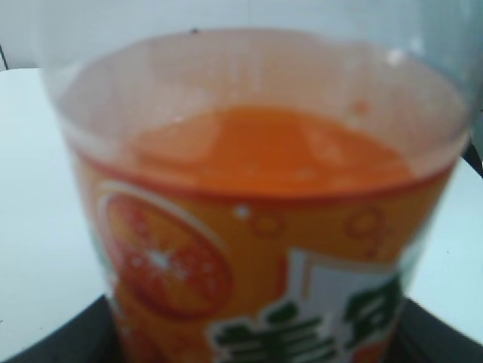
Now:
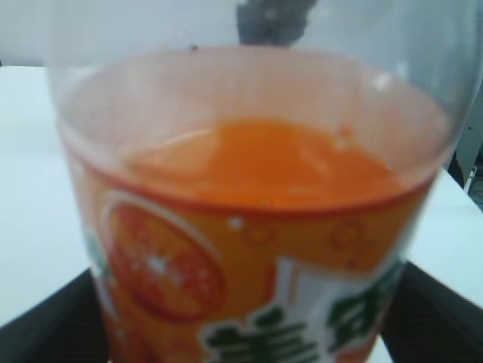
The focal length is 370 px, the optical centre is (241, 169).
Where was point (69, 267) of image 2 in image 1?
[83, 266]
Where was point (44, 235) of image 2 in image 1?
[57, 235]
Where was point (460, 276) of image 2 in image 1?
[478, 261]
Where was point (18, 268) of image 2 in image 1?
[33, 269]
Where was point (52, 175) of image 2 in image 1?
[62, 175]
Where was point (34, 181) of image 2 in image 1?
[45, 182]
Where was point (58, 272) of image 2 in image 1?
[72, 271]
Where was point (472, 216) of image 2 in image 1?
out of view
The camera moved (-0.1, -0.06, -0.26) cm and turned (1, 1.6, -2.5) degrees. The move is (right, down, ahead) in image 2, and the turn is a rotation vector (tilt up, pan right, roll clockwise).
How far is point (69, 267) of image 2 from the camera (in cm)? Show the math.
In image 1: (83, 266)
Lens distortion: small
Corrected for the turn = (83, 266) rotated by (-1, -1.6, 2.5) degrees = (66, 267)
Parallax in x = 66 - 69 = -3 px, too small to triangulate
Depth by eye ≈ 22.0 cm
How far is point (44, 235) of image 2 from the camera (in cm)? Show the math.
In image 1: (57, 235)
Lens distortion: small
Corrected for the turn = (57, 235) rotated by (-1, -1.6, 2.5) degrees = (40, 234)
Parallax in x = 40 - 44 = -4 px, too small to triangulate
Depth by eye ≈ 24.1 cm
